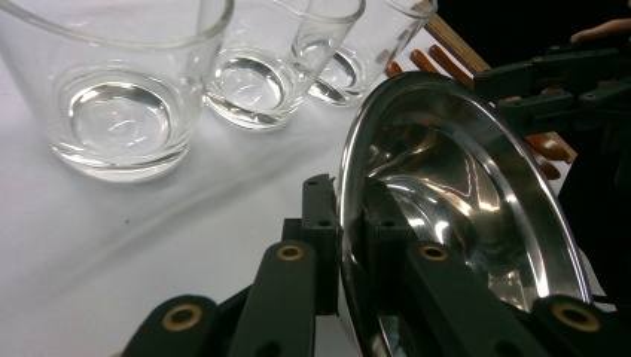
does the camera sit more than 41 millimeters from the point at column 162, row 76 -> Yes
does the camera sit more than 300 millimeters from the point at column 445, row 101 -> No
does the camera sit more than 30 millimeters from the point at column 475, row 325 -> Yes
does the camera sit more than 600 millimeters from the point at column 578, row 43 -> No
does the camera sit more than 140 millimeters from the point at column 313, row 119 -> Yes
does the camera sit more than 80 millimeters from the point at column 229, row 200 -> Yes
